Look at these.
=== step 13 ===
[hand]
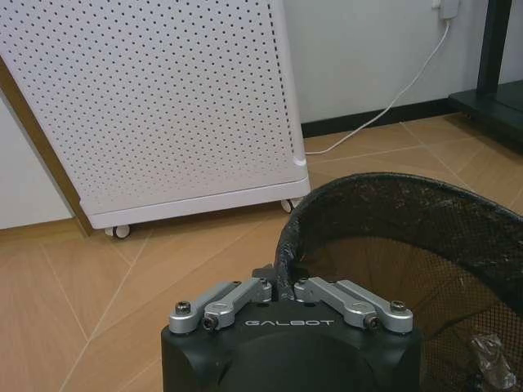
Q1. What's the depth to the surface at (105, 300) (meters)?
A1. Its depth is about 0.668 m.

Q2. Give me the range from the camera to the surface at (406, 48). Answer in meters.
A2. Somewhere near 1.059 m.

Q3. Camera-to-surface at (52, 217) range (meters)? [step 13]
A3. It's 0.874 m away.

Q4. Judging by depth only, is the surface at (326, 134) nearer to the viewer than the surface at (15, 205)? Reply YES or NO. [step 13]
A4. NO

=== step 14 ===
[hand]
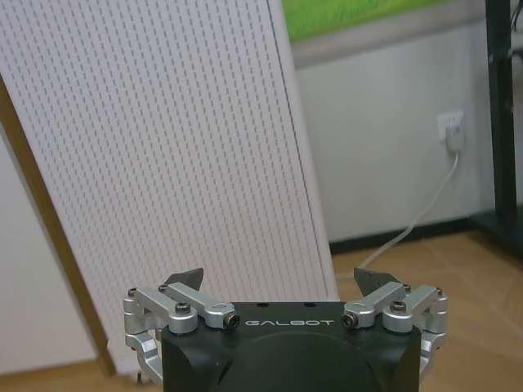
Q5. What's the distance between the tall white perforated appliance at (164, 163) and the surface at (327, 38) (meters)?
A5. About 0.732 m, straight-line.

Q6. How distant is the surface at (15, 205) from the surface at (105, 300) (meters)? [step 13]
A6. approx 0.430 m

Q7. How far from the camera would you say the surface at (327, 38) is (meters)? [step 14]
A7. Roughly 1.038 m from the viewpoint.

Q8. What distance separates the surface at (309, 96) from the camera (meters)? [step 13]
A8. The camera is 1.155 m from the surface at (309, 96).

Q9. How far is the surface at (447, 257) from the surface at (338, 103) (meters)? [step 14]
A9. They're about 0.625 m apart.

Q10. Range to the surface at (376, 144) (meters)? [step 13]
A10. 1.064 m or so.

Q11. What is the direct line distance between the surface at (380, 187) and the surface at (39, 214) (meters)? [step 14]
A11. Approximately 1.033 m.

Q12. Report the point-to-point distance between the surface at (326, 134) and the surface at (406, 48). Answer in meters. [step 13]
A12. About 0.382 m, straight-line.

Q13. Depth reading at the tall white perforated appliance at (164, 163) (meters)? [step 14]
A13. 0.632 m.

